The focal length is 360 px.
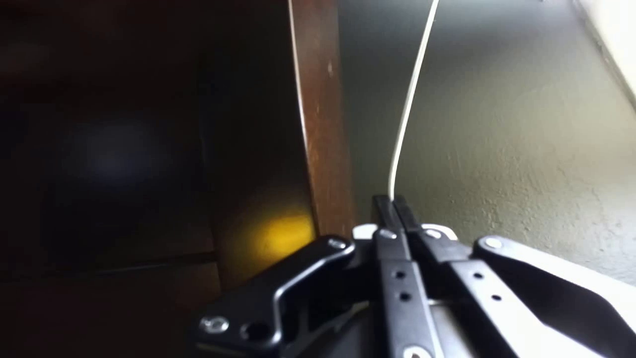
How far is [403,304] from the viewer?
0.09m

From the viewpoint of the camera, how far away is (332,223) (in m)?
0.19

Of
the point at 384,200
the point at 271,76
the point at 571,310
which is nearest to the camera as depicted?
the point at 571,310

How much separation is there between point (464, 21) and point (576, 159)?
23.6 cm

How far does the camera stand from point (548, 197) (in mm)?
308

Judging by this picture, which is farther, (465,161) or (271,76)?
(465,161)

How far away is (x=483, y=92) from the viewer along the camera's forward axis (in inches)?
15.50

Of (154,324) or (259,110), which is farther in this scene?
(154,324)

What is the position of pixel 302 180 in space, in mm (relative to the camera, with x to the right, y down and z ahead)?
(-9, 0, 177)

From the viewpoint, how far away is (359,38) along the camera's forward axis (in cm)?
52.3

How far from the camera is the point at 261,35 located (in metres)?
0.19

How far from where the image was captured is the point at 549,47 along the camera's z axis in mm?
388

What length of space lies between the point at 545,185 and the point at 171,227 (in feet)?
0.99

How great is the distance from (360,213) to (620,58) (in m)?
0.28

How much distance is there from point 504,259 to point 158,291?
20.5 cm

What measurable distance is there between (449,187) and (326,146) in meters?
0.19

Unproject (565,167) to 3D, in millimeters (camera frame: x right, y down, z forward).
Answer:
(212, -12, 316)

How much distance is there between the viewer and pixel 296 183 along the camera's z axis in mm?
178

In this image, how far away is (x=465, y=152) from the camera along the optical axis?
0.36 m

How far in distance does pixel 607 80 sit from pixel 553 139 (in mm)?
80

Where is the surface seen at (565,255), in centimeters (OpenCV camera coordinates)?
(18.8, 5.8, 28.0)

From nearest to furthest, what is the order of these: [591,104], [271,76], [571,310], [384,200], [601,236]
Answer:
[571,310], [384,200], [271,76], [601,236], [591,104]
